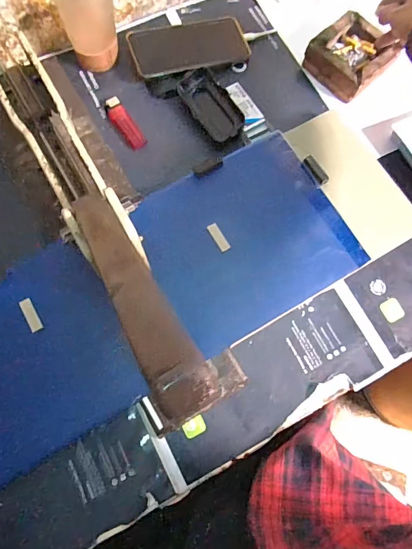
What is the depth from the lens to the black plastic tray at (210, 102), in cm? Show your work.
Opposite edges: (188, 72), (234, 138)
True size parallel to the image plane ≈ 11.2 cm
Size in the image = √((234 − 188)² + (138 − 72)²) = 80 px
Focal length ≈ 380 px
Distance from the camera = focal length × true size ÷ size in the image = 380 × 11.2 ÷ 80 = 53.2 cm
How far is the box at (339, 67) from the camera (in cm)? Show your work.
Opposite edges: (374, 26), (321, 85)
True size parallel to the image plane ≈ 11.5 cm
Size in the image = √((374 − 321)² + (85 − 26)²) = 79 px
Distance from the camera = focal length × true size ÷ size in the image = 380 × 11.5 ÷ 79 = 55.3 cm
